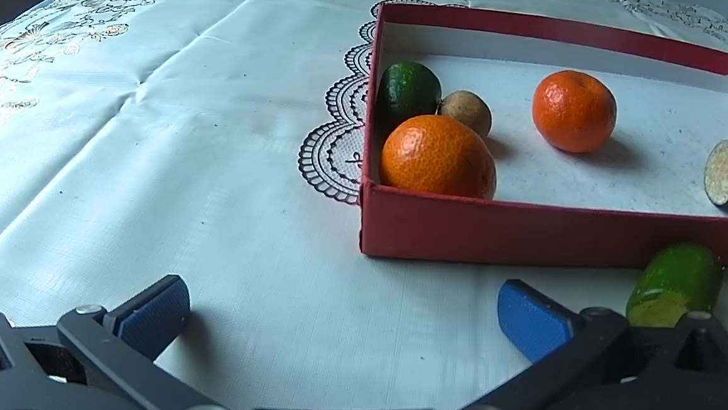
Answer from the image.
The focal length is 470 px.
Q: To line the cut green fruit at (679, 282) up horizontally with the orange at (432, 155) in the image, which way should it slide, right or left?
[1] right
[2] left
A: 2
Q: A crop window is centered on the orange at (432, 155). To re-center it on the cut green fruit at (679, 282), which way should it slide, left or right?
[1] right
[2] left
A: 1
Q: Assuming they are the same real size, which would fill more of this camera's frame, the small brown fruit at (463, 106) or the cut green fruit at (679, 282)?
[1] the small brown fruit
[2] the cut green fruit
A: 2
